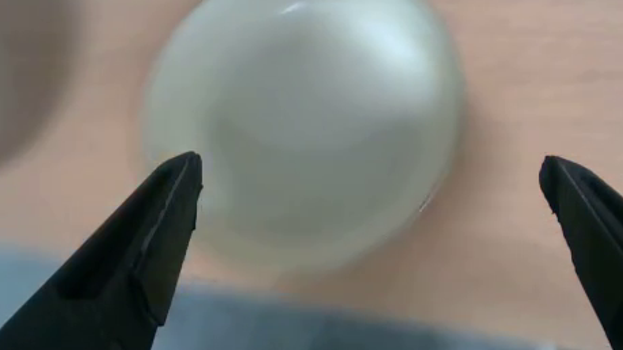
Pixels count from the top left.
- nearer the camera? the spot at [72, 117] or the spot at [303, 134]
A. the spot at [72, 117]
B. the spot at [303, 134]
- B.
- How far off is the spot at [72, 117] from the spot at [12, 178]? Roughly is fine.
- 2 inches
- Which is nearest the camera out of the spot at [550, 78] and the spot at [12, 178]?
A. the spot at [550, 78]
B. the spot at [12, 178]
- A.
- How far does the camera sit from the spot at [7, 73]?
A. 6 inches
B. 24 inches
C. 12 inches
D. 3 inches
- C.
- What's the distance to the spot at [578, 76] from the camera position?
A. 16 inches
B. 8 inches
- B.
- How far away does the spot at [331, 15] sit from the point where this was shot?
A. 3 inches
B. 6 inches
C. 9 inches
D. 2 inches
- C.
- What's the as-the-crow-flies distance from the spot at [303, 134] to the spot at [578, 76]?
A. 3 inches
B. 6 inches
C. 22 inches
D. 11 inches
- B.
